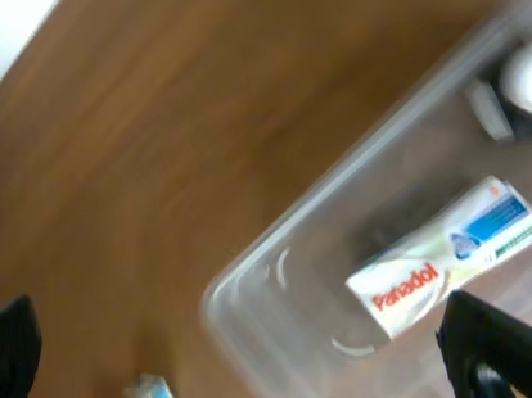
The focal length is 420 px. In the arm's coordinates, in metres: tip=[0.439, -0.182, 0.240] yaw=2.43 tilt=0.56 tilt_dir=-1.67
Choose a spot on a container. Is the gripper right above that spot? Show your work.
Container: pixel (303, 342)
Going straight down, the gripper lands at: (349, 211)
Gap right in the image ≈ -0.036 m
Gap up in the image ≈ -0.110 m
Image right, in the arm's axes = (cos(yaw), sin(yaw)) = (cos(2.43), sin(2.43)) = (-0.757, 0.653)
Image up, in the arm's axes = (-sin(yaw), cos(yaw)) = (-0.653, -0.757)
Move = gap right × image right + gap up × image up = -0.036 × (-0.757, 0.653) + (-0.110) × (-0.653, -0.757) = (0.099, 0.060) m
Goal = tip + move = (0.439, -0.182) + (0.099, 0.060) = (0.538, -0.122) m
Distance to move = √(0.099² + 0.060²) = 0.116 m
Lined up (within 0.02 m)? 0.116 ≥ 0.02, so no
